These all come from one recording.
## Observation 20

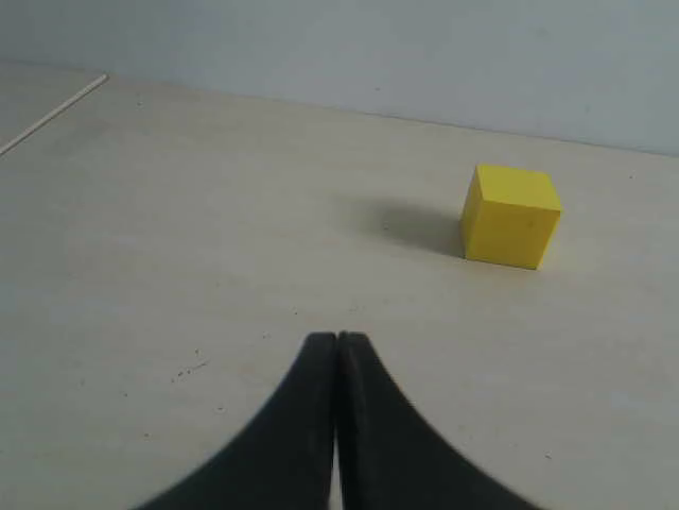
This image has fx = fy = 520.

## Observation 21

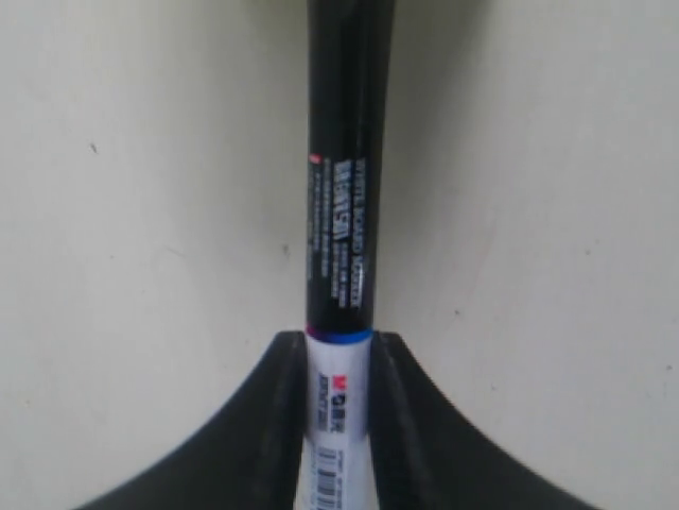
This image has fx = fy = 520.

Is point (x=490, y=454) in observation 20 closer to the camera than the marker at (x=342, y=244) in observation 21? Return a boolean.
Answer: false
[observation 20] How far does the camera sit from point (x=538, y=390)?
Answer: roughly 13.0 inches
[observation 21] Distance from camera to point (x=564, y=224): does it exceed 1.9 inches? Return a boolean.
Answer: true
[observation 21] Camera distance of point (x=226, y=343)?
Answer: roughly 6.4 inches
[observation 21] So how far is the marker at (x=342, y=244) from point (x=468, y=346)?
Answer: roughly 2.4 inches
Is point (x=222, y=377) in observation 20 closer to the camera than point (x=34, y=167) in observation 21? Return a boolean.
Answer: false
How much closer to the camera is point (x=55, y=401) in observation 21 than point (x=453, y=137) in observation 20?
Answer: 16.6 inches
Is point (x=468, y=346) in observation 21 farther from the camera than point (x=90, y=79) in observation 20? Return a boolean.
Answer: false
